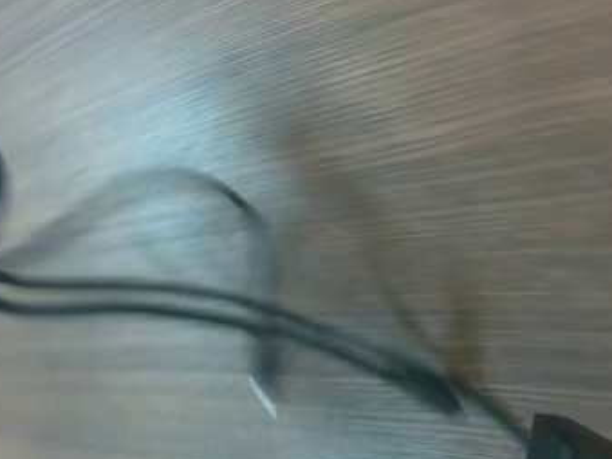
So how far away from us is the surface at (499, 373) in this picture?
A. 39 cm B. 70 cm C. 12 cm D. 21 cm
D

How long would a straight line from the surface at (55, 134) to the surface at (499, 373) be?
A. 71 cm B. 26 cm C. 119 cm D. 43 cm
B

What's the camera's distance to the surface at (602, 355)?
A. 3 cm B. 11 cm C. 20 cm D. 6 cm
C

